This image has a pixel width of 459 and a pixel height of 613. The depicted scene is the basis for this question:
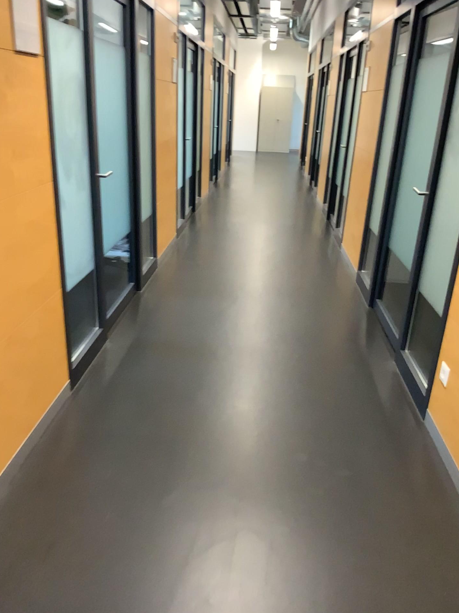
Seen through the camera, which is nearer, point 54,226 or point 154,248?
point 54,226

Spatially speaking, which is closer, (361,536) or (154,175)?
(361,536)

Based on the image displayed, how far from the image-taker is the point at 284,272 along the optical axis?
4714 millimetres

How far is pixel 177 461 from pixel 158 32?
11.5 ft

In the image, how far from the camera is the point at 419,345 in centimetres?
277

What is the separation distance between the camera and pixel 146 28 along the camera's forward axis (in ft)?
13.2

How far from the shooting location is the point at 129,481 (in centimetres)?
209

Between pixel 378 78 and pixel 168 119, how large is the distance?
1.85 m

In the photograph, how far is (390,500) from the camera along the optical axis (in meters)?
2.06

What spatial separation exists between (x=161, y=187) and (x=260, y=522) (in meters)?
3.50

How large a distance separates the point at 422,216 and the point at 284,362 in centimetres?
112

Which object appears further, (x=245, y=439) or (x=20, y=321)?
(x=245, y=439)

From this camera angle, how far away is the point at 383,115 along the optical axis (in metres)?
4.06

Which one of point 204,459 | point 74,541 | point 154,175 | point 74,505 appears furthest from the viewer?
point 154,175

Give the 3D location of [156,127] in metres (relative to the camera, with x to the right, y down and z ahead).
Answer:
(-0.64, -1.55, 4.48)

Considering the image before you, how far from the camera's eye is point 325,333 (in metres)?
3.51

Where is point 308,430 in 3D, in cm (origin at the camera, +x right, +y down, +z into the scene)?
(38, 59, 247)

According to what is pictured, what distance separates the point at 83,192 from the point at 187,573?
1.97 m

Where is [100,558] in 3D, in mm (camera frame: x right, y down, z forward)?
(-433, 845, 1735)

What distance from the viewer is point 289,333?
3477mm

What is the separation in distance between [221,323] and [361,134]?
8.00ft

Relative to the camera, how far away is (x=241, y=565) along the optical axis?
1.73 metres

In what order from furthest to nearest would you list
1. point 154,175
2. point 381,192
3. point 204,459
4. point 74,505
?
point 154,175, point 381,192, point 204,459, point 74,505
